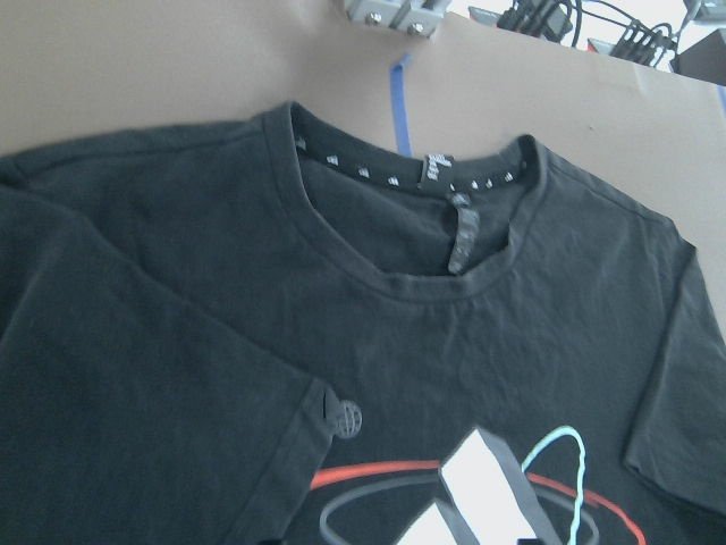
(1) Which of these is closer to the viewer: pixel (531, 342) or pixel (296, 206)?
Solution: Pixel (296, 206).
(2) pixel (615, 90) further from lens than pixel (180, 392)
Return a boolean.
Solution: True
(3) For my depth test, please say which of pixel (604, 269) and pixel (222, 22) is the farther object.
Solution: Pixel (604, 269).
